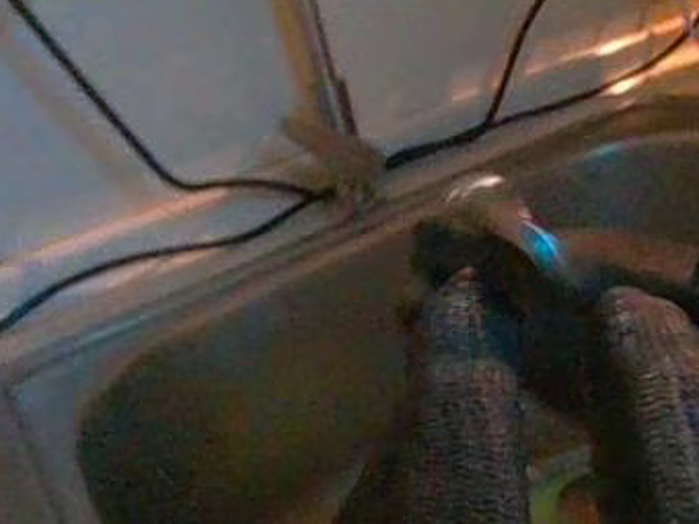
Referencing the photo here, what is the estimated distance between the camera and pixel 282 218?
572mm

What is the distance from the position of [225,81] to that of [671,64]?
0.384 metres

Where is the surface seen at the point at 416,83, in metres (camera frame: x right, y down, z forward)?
(0.050, -0.134, 0.631)

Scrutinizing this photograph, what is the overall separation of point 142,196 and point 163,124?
4.8 centimetres

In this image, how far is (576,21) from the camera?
0.684 metres

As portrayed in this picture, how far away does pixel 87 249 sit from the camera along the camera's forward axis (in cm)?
53.7

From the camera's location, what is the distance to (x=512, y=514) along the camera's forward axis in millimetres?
63

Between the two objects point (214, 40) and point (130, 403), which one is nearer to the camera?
point (130, 403)

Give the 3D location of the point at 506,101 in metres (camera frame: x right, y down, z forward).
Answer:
(0.125, -0.127, 0.659)

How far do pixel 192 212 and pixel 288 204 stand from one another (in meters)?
0.063

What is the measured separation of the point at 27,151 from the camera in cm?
51.4

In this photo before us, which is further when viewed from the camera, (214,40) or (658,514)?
(214,40)

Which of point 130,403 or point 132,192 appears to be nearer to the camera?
point 130,403

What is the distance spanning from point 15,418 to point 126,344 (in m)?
0.070

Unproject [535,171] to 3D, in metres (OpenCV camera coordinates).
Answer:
(0.127, -0.061, 0.562)

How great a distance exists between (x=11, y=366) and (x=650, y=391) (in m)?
0.442

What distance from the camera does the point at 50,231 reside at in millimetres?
533

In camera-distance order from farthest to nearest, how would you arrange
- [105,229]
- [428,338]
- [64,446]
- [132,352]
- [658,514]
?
[105,229] > [132,352] > [64,446] > [428,338] > [658,514]

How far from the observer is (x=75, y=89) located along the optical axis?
51.6 cm

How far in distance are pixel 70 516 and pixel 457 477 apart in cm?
29.1

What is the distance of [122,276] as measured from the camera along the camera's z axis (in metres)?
0.540

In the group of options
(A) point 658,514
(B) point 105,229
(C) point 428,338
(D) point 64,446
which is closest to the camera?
(A) point 658,514

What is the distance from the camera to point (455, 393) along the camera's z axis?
3.03 inches
